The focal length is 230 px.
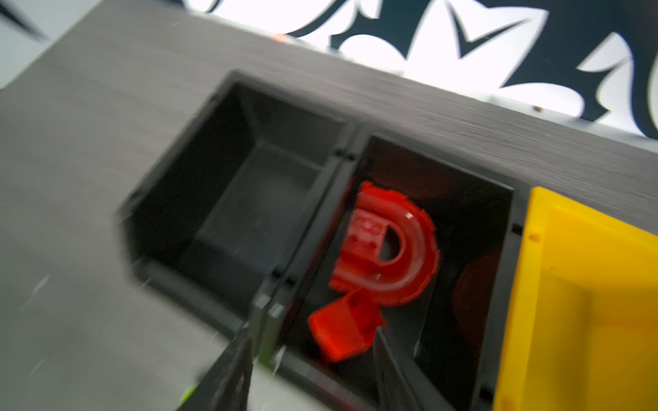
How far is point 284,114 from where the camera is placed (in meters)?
0.20

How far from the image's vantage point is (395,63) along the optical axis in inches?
12.90

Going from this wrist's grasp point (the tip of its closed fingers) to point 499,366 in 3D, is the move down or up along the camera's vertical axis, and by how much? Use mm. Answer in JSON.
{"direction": "down", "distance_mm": 25}

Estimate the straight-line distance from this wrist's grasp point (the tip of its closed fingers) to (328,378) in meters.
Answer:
0.07

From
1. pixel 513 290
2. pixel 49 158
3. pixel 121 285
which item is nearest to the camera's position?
pixel 513 290

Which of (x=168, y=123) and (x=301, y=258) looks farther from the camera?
(x=168, y=123)

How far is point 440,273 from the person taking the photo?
199 mm

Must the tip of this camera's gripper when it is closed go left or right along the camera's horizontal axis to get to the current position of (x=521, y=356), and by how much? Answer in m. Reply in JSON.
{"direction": "right", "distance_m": 0.106}

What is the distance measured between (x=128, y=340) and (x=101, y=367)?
0.03m

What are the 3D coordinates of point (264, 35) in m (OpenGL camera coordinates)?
(-0.076, 0.242, -0.346)

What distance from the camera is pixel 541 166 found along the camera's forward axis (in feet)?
0.82

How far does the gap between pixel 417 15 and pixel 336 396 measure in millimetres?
365

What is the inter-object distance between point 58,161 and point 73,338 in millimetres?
196

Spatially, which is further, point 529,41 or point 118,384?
point 529,41

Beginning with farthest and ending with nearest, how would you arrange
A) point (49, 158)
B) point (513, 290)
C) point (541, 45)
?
1. point (49, 158)
2. point (541, 45)
3. point (513, 290)

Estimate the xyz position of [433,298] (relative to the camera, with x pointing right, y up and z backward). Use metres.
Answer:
(0.100, -0.071, -0.194)

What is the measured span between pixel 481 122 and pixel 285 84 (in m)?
0.25

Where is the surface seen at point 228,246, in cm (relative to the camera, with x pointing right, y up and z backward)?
(-8.3, -3.5, -22.2)

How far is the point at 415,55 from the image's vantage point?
0.31 meters

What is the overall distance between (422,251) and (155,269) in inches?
8.39

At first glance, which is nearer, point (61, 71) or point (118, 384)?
point (118, 384)

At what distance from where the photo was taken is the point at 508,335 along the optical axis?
0.396ft

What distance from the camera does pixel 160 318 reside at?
0.20m

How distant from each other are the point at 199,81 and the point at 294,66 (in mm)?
129

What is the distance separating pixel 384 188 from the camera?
21.7cm

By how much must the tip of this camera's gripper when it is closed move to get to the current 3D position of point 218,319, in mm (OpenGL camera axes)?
(-67, -23, -68)

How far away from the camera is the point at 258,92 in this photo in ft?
0.63
